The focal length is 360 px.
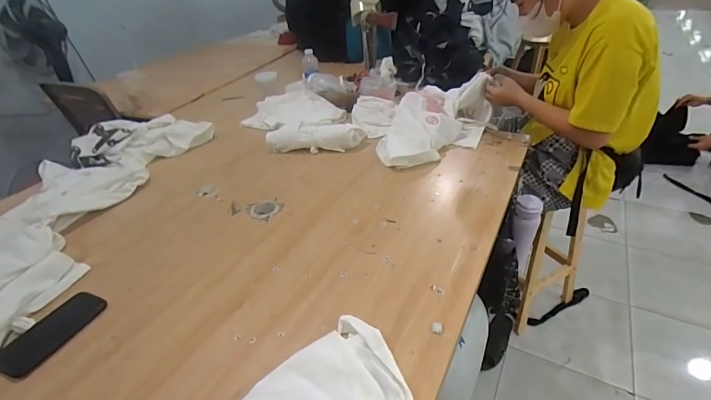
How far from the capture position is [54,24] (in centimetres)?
170.1

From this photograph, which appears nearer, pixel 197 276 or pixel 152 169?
pixel 197 276

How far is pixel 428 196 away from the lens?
0.853m

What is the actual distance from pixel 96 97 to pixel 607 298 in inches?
85.15

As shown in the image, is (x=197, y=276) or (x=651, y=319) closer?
(x=197, y=276)

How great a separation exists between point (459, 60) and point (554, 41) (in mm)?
397

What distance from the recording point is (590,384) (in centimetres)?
124.1

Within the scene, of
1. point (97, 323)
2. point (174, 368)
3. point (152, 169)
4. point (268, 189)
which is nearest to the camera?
point (174, 368)

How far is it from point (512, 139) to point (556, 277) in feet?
2.193

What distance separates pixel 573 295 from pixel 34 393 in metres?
1.698

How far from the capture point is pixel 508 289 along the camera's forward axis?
1043 millimetres

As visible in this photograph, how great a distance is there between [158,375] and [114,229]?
448 mm

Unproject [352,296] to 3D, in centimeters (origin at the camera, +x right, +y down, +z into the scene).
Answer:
(-0.5, 16.6, 63.0)

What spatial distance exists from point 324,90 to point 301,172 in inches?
17.19

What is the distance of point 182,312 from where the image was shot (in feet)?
2.087

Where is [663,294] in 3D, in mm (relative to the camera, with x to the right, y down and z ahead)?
(1247, 382, 1472)

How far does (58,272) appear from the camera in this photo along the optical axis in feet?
2.312

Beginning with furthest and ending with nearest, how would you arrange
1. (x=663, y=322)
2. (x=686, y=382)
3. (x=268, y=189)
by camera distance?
(x=663, y=322) → (x=686, y=382) → (x=268, y=189)

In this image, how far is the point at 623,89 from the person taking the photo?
0.846 metres

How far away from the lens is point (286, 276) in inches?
26.45

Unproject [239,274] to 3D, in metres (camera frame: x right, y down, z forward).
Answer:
(-0.219, 0.141, 0.691)

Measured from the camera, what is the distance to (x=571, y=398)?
1.209m

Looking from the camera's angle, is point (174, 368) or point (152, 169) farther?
point (152, 169)
